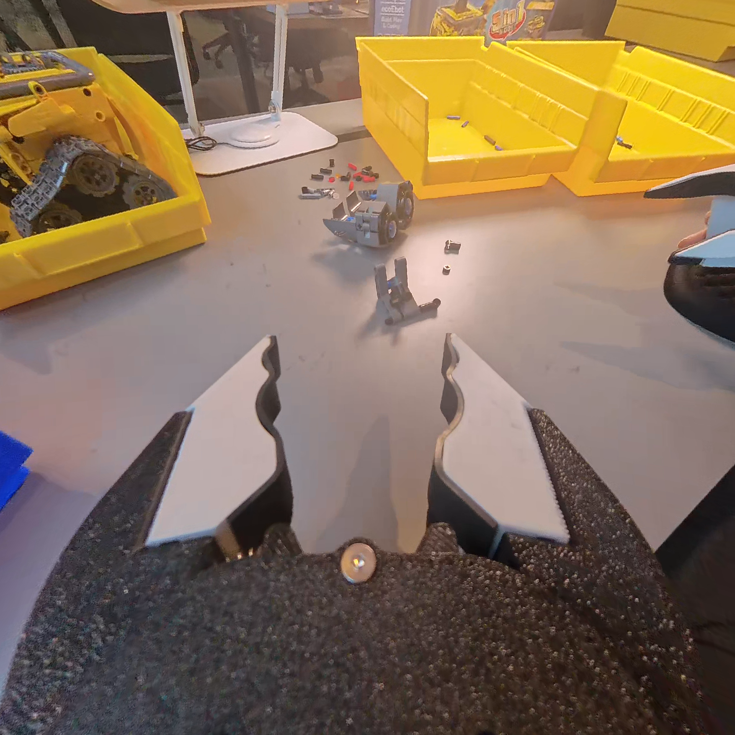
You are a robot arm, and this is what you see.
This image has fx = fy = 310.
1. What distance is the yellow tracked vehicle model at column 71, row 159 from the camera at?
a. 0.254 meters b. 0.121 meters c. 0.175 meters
a.
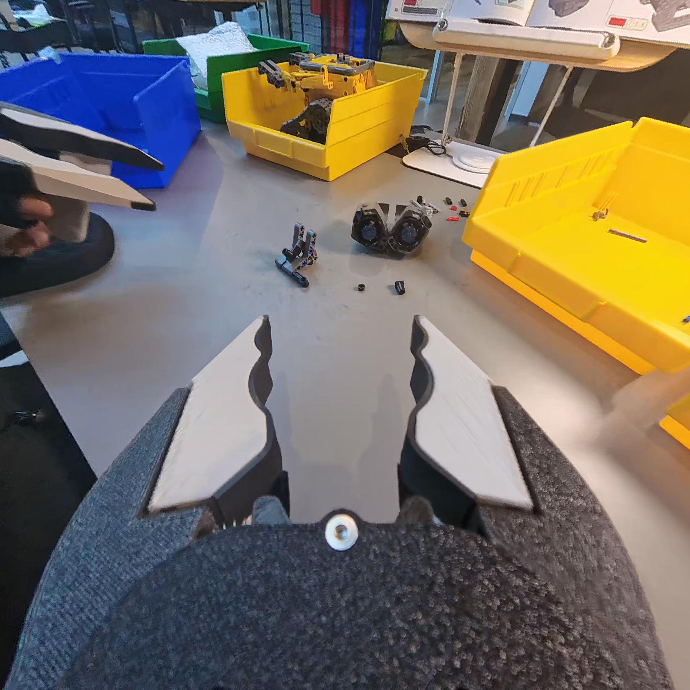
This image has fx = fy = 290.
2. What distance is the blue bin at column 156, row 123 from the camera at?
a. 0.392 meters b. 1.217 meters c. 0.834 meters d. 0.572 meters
a.
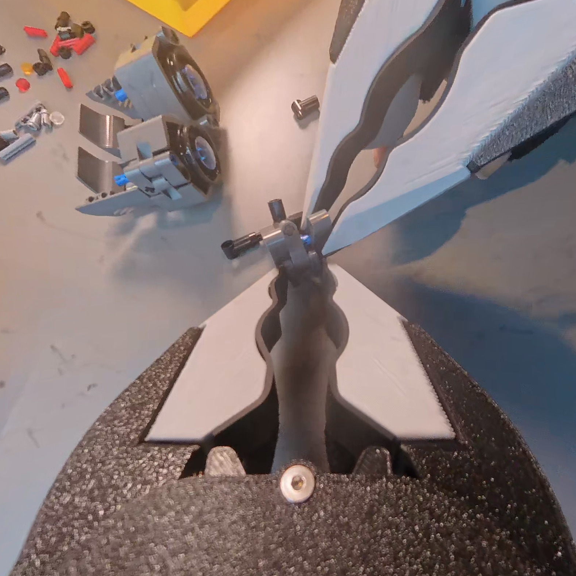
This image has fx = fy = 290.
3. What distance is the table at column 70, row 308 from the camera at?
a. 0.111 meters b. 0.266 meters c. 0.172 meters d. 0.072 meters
c.
